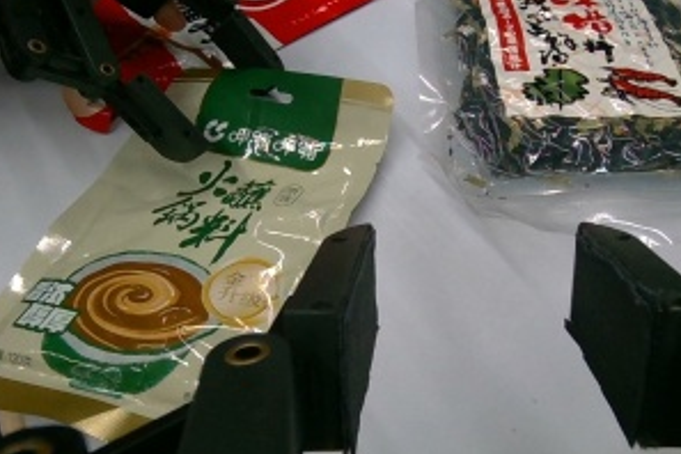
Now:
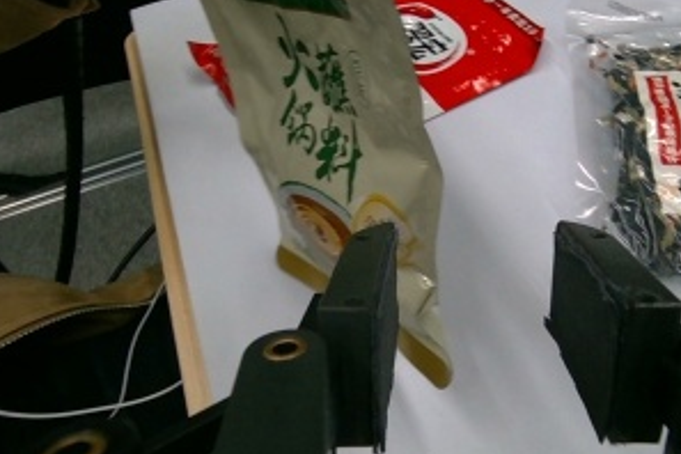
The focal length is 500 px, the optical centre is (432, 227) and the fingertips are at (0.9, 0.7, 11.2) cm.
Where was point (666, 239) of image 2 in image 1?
[512, 141]
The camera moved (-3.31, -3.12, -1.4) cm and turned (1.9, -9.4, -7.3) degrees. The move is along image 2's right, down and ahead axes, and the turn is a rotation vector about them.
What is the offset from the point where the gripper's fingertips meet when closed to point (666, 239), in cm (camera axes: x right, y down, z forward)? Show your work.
Match in image 1: (512, 141)
Lens distortion: small
With the camera's turn undone = (512, 141) rotated by (-1.9, 9.4, 7.3) degrees = (608, 171)
Shift in y = 171 - 239 = -68 px
Pixels from centre = 171 - 227 = -56 px
Depth = (focal length · move down - pixels from centre · move ahead) / shift = (500 · (-3.12) - (-56) · (-1.4)) / (-68) = (-1560 - 78.4) / (-68) = -1638.4 / (-68) = 24.1 cm
Right of the camera = (x - centre x) · depth / focal length = (666 - 432) · 24.1 / 500 = 11.3 cm
Down from the camera = (y - centre y) · depth / focal length = (239 - 227) · 24.1 / 500 = 0.6 cm
From the fingertips = (right, down, depth) - fingertips = (11.3, 0.6, 24.1) - (0.9, 0.7, 11.2) = (10.4, -0.1, 12.9) cm
Is that point where the fingertips would close? no
